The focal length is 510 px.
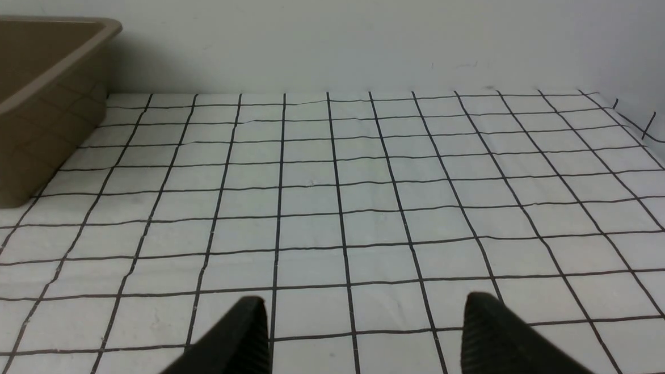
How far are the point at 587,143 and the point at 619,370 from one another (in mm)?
258

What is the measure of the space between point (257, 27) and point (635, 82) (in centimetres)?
41.9

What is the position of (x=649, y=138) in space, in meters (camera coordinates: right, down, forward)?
(0.356, -0.055, 0.570)

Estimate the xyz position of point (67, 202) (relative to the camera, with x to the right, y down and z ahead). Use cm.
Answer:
(-20.6, 1.3, 40.9)

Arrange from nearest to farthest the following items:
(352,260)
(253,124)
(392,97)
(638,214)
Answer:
(352,260), (638,214), (253,124), (392,97)

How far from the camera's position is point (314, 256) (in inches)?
13.85

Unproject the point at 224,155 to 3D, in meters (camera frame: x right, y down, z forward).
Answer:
(-0.097, -0.029, 0.468)

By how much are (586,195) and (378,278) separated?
0.19 meters

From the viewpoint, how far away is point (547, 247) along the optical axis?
35.6 centimetres

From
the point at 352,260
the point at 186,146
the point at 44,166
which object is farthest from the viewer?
the point at 186,146

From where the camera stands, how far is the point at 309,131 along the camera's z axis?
503 millimetres

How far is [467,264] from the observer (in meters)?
0.34

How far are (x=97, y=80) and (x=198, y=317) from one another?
0.29 m

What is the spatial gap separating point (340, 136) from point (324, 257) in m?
0.17

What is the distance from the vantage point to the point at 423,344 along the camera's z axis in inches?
11.38

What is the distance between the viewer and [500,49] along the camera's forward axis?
0.55 m

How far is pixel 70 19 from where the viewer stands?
0.51 m

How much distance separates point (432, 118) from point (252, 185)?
0.668 ft

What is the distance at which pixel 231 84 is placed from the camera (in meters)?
0.57

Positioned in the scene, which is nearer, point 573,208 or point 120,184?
point 573,208

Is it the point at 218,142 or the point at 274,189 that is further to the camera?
the point at 218,142

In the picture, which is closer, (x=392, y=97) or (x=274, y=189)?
(x=274, y=189)

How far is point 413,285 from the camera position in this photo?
0.33 m
